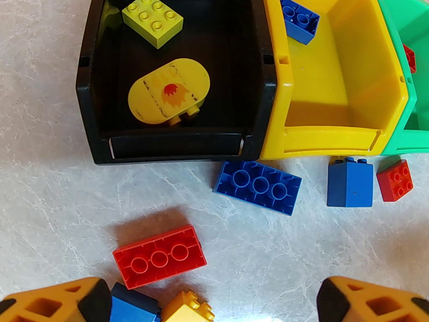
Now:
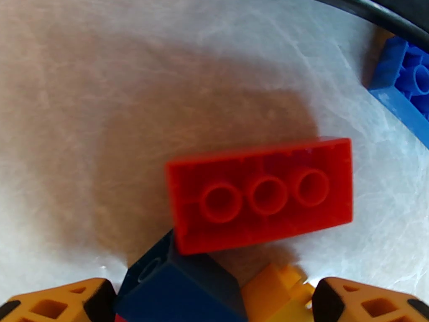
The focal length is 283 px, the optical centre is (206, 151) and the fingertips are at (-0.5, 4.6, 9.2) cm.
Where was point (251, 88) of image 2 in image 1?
[147, 208]
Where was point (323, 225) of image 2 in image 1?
[190, 268]
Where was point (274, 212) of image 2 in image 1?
[163, 266]
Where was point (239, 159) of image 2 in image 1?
[142, 245]
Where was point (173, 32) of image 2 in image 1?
[105, 187]
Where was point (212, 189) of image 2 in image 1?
[134, 259]
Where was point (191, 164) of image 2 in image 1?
[123, 250]
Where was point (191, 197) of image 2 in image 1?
[127, 264]
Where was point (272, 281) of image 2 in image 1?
[179, 299]
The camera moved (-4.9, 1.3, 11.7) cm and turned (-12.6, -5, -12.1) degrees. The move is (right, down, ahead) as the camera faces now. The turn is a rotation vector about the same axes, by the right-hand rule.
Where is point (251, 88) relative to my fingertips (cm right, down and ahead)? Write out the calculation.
Match in image 1: (147, 208)
Lens distortion: small
Without the rotation = (147, 208) rotated by (12.6, 5, 12.1) degrees = (169, 134)
Disparity in x = 169 - 251 = -82 px
Pixels from centre = 169 - 206 = -37 px
Depth = (focal length * move right - pixels from centre * move ahead) / disparity = (283 * (-4.9) - (-37) * 11.7) / (-82) = (-1386.7 - (-432.9)) / (-82) = -953.8 / (-82) = 11.6 cm
Right of the camera = (x - centre x) * depth / focal length = (251 - 206) * 11.6 / 283 = 1.8 cm
Down from the camera = (y - centre y) * depth / focal length = (88 - 151) * 11.6 / 283 = -2.6 cm
From the fingertips = (right, down, depth) - fingertips = (1.8, -2.6, 11.6) - (-0.5, 4.6, 9.2) = (2.3, -7.2, 2.4) cm
Between the fingers? no
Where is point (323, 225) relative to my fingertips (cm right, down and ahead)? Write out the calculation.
Match in image 1: (190, 268)
Lens distortion: too large to triangulate
Depth by eye ~ 9.2 cm
Right of the camera ~ 4.2 cm
Down from the camera ~ 2.7 cm
From the fingertips = (right, down, depth) - fingertips = (4.2, 2.7, 9.2) - (-0.5, 4.6, 9.2) = (4.7, -1.9, 0.0) cm
Between the fingers? maybe
